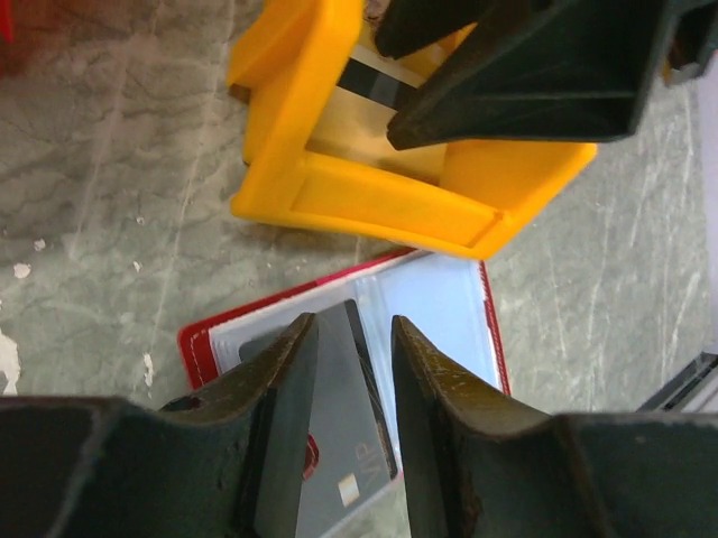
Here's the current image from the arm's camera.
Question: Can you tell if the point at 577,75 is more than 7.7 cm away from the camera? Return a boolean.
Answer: True

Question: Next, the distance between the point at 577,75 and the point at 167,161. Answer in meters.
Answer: distance from the point at 577,75 to the point at 167,161 is roughly 0.13 m

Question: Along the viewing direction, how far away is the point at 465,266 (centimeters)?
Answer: The distance between the lens and the point at 465,266 is 22 cm.

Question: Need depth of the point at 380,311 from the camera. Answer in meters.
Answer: From the viewpoint of this photo, the point at 380,311 is 0.19 m away.

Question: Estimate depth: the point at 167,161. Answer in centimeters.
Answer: The range from the camera to the point at 167,161 is 15 cm.

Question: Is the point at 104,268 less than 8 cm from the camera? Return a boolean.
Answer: False

